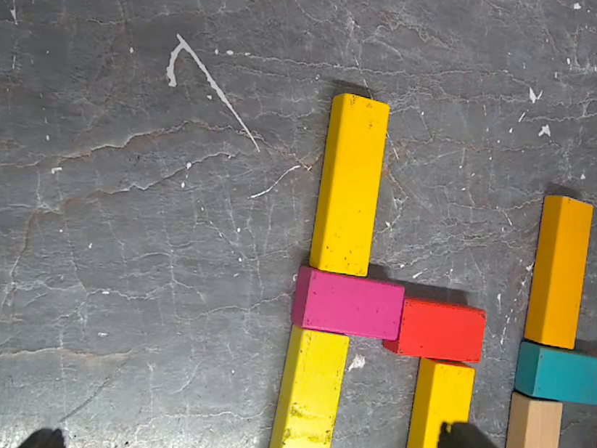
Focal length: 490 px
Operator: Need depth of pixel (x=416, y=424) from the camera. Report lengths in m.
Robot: 0.301 m
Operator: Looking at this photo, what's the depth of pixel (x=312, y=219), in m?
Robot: 0.273 m
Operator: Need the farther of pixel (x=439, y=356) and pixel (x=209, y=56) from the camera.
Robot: Pixel (x=439, y=356)
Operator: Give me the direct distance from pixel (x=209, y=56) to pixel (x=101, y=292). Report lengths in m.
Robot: 0.123 m
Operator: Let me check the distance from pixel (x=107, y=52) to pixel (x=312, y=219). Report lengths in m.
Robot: 0.134 m
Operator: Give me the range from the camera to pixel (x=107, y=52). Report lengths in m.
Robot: 0.223 m
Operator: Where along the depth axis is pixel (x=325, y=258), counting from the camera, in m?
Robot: 0.262 m
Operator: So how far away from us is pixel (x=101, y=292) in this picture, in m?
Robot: 0.228 m
